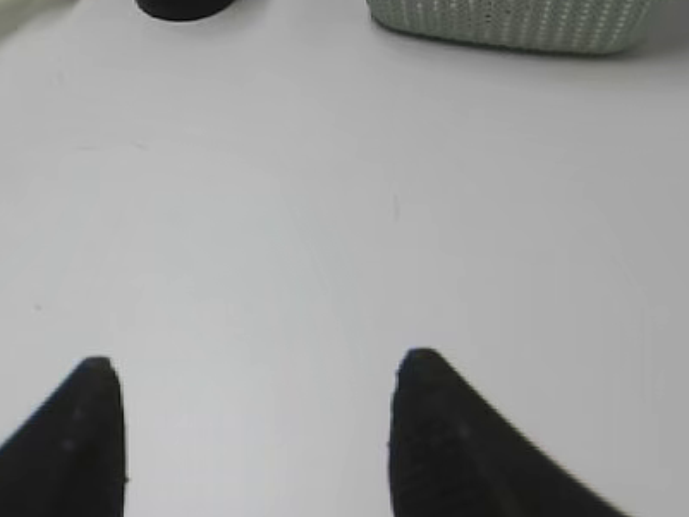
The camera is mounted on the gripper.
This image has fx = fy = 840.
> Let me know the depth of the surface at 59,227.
444 millimetres.
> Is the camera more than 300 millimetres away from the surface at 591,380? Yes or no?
Yes.
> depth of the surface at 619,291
414 millimetres.
